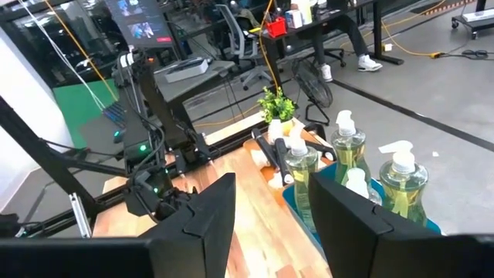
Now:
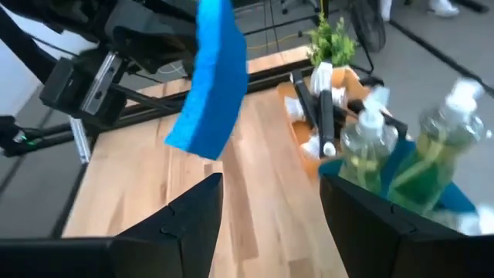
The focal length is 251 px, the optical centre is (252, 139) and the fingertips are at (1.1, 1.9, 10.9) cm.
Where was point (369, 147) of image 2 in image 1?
[301, 160]
